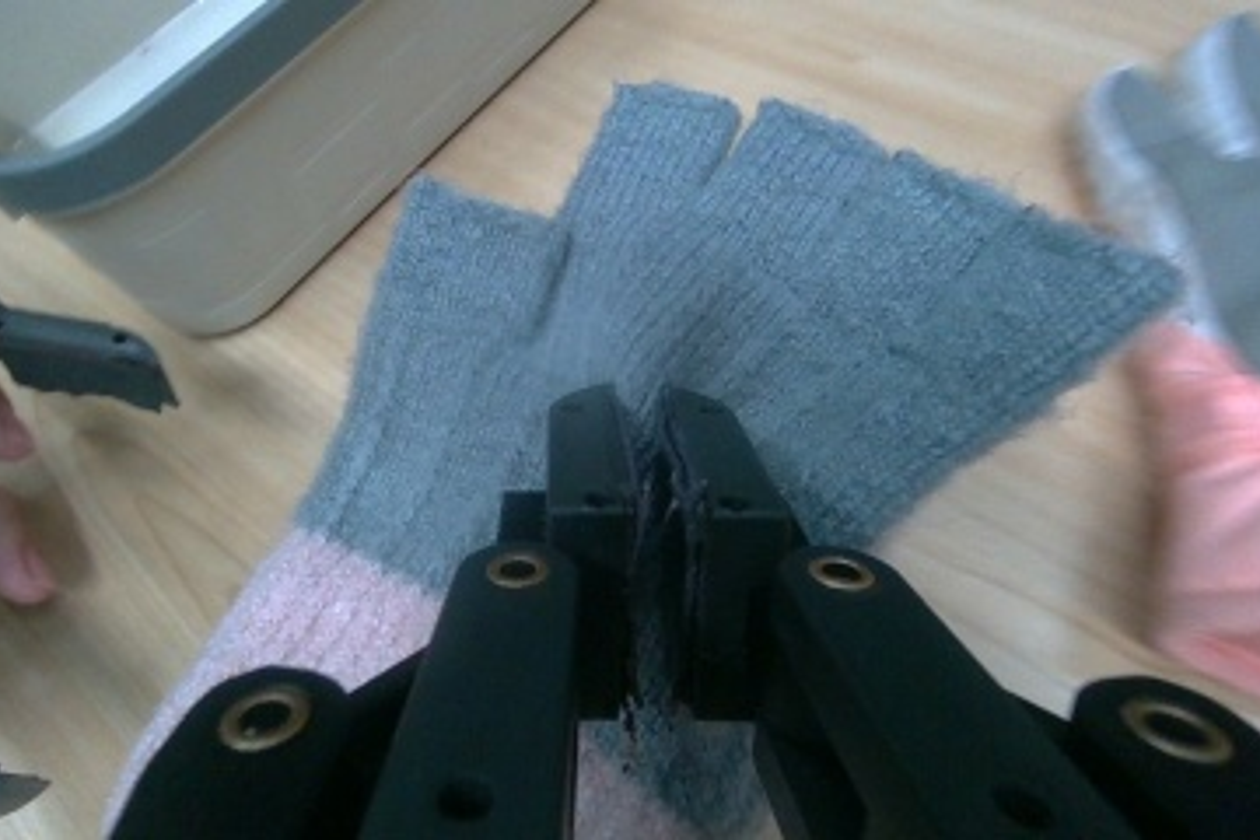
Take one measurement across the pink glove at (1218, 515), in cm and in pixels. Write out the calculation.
Real size ≈ 7.7 cm
Opposite edges: (1218, 348), (1218, 677)
Apparent size = 677 - 348 = 329 px
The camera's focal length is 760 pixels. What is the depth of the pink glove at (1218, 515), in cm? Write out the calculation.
Depth = focal length × real size / apparent size = 760 × 7.7 / 329 = 17.8 cm
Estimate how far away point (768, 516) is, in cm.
7.5
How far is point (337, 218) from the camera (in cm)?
26.6
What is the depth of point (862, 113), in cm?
27.2
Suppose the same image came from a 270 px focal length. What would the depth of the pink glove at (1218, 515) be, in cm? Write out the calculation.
Depth = focal length × real size / apparent size = 270 × 7.7 / 329 = 6.3 cm
